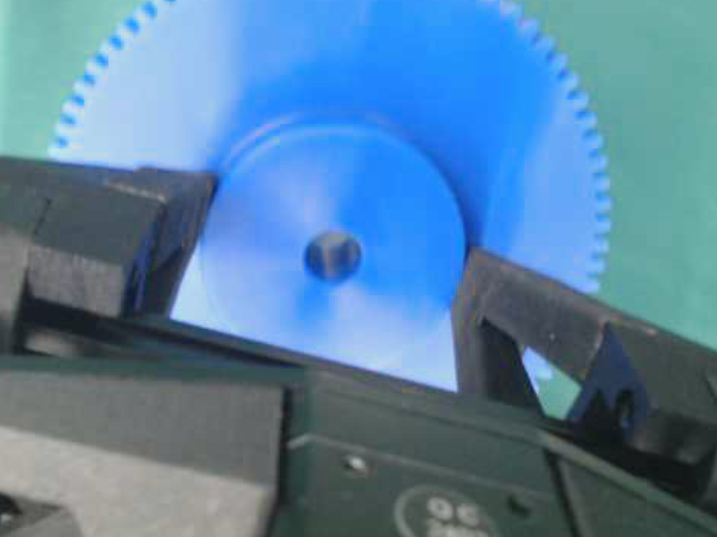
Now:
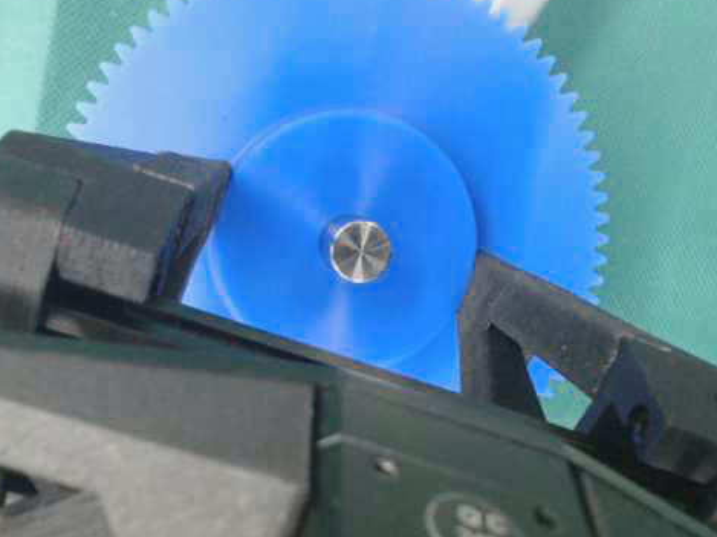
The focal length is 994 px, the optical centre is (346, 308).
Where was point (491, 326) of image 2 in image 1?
moved
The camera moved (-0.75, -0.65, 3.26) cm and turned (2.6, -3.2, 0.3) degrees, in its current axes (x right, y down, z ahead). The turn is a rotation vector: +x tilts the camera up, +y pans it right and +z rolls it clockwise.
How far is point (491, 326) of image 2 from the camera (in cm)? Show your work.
Match in image 1: it moved, so can't triangulate
Depth ≈ 17.4 cm
